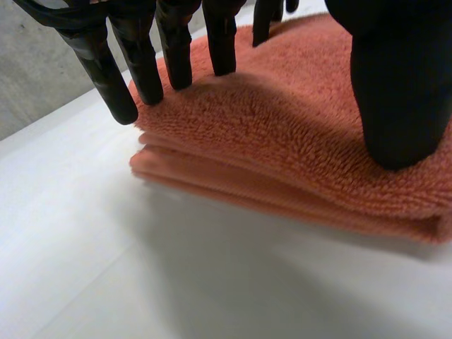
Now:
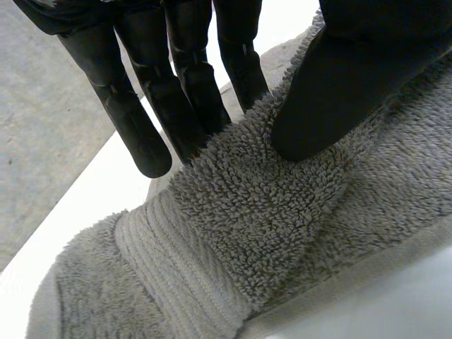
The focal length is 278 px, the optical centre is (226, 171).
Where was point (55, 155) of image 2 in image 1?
out of view
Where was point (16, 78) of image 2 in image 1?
out of view
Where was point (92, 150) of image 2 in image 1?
out of view
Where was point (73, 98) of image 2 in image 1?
out of view
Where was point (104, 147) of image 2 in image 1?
out of view
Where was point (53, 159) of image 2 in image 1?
out of view
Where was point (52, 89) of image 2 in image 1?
out of view
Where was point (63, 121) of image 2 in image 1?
out of view
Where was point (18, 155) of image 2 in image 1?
out of view
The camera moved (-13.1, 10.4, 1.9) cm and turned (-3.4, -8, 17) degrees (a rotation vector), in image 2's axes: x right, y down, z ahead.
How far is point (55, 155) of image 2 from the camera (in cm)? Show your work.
Same point in image 1: out of view, so can't triangulate
Depth ≈ 50.4 cm
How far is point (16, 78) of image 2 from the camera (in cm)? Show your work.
Same point in image 1: out of view, so can't triangulate
Depth ≈ 46.2 cm
